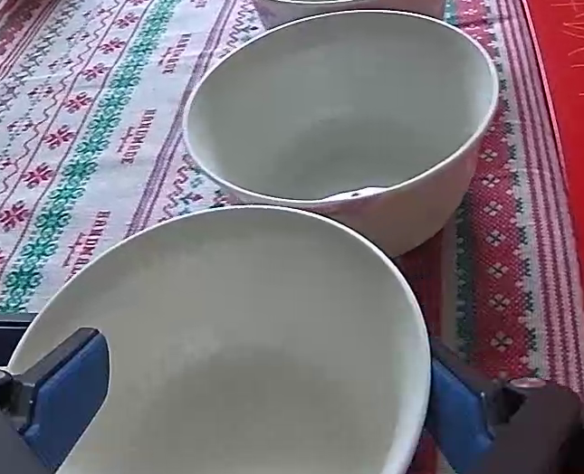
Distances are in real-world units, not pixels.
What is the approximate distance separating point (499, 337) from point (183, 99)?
0.668 feet

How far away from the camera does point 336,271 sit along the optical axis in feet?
0.519

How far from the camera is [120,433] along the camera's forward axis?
0.522ft

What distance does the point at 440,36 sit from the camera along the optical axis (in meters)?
0.241

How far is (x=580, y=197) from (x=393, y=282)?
0.149 m

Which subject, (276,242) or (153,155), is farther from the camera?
(153,155)

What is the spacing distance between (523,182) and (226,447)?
157 millimetres

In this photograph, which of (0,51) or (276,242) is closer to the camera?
(276,242)

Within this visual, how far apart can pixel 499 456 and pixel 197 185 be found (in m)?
0.228

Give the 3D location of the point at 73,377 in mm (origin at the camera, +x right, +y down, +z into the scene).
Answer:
(-40, 26, 118)

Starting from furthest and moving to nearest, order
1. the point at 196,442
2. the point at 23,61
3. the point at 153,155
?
the point at 23,61, the point at 153,155, the point at 196,442

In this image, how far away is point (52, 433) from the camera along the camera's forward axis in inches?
4.19

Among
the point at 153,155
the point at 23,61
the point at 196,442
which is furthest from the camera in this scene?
the point at 23,61

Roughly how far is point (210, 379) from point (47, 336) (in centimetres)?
4.3

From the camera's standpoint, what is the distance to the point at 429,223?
21.5 centimetres

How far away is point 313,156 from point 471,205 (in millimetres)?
67

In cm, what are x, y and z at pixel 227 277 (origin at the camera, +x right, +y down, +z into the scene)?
(-1.6, 1.0, 17.0)

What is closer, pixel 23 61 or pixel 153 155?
pixel 153 155

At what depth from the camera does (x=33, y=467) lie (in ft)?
0.229

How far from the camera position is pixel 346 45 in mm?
262

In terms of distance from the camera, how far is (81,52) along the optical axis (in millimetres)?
394

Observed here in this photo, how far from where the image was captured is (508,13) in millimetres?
331

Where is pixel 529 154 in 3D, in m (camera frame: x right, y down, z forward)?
(0.097, -0.033, 0.261)
